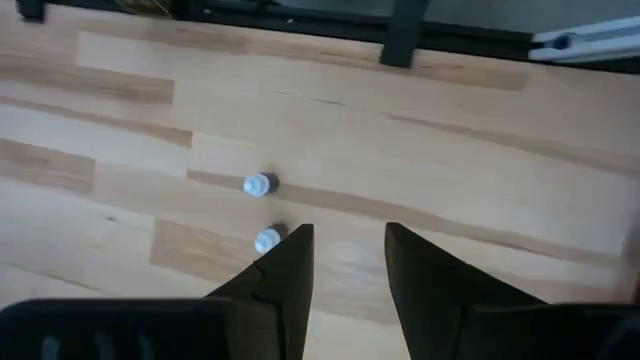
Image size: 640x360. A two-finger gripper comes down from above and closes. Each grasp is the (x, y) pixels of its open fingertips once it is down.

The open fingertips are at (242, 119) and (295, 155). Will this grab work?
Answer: No

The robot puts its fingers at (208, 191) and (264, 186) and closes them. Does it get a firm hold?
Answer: No

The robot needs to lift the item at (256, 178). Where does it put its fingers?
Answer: [[253, 215], [279, 149]]

